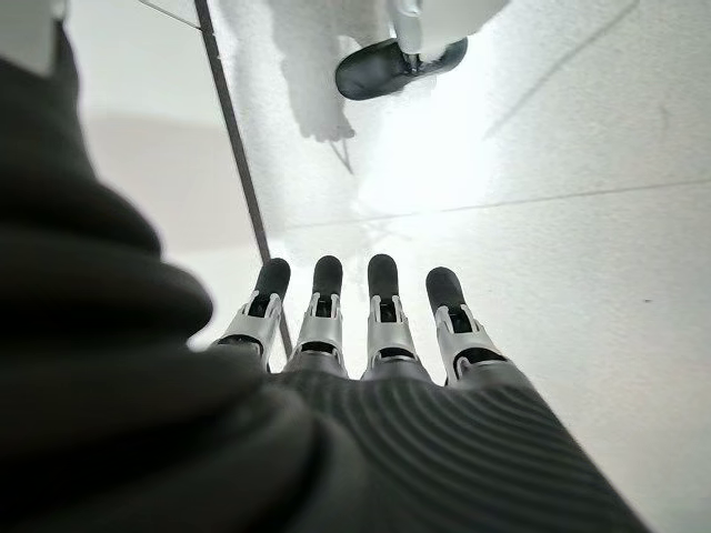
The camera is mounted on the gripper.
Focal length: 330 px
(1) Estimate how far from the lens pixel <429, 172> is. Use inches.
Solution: 20.2
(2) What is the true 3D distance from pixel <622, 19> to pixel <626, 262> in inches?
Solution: 13.1
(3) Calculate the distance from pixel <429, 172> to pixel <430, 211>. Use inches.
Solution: 2.4
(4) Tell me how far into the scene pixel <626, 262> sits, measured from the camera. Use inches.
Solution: 19.6
